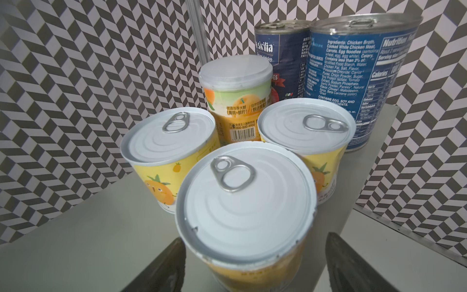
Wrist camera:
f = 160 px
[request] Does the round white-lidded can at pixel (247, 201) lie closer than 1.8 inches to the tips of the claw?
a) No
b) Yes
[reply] b
